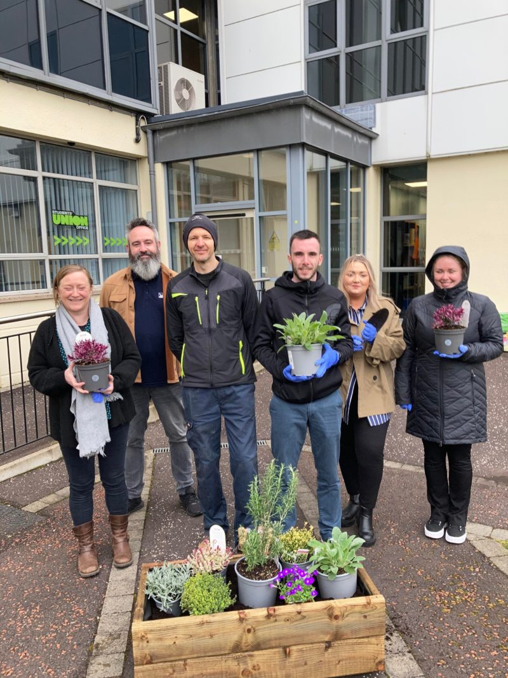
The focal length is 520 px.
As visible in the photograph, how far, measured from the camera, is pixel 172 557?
11.3 feet

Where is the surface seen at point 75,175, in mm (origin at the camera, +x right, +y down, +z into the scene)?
(-3056, -2810, 8922)

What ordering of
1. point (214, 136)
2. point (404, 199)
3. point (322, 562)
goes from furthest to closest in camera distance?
1. point (404, 199)
2. point (214, 136)
3. point (322, 562)

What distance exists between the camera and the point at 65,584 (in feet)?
10.5

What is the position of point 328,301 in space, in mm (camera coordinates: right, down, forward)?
(455, -229, 3174)

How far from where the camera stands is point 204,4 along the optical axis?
11.8 meters

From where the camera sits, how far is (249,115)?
29.7 ft

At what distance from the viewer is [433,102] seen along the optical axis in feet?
32.7

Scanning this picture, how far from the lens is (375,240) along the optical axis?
1153 centimetres

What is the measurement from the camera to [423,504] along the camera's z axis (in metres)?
4.12

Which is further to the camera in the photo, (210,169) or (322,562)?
(210,169)

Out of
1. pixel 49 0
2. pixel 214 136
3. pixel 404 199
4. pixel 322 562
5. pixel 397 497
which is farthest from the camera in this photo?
pixel 404 199

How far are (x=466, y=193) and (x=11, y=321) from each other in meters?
8.53

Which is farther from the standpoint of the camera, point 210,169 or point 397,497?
point 210,169

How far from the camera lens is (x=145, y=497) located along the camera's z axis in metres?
4.32

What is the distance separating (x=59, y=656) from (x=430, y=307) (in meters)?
2.91

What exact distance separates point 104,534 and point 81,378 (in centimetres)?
144

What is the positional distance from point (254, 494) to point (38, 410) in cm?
462

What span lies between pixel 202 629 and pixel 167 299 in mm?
1967

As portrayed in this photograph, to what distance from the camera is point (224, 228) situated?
33.4 feet

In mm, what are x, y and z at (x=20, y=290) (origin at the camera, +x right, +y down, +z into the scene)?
(-3624, -757, 8055)

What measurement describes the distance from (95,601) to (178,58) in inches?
440

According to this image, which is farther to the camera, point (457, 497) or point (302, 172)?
point (302, 172)
